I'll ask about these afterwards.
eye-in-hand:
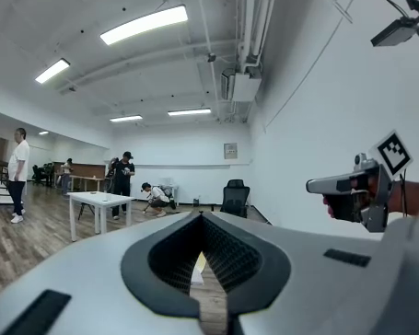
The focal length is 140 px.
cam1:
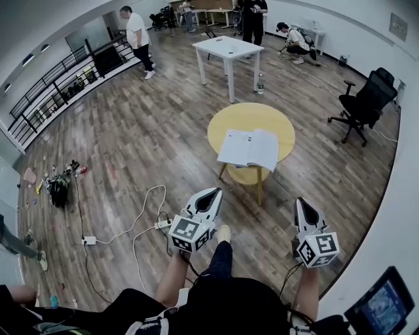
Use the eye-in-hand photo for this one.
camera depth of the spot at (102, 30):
1.3 m.
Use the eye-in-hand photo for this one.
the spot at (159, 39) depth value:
1.8 m.
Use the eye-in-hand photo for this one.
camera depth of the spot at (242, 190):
2.6 m.
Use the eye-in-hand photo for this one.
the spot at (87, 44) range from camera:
1.5 m.
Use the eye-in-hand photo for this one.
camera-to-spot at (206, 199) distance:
4.9 m.
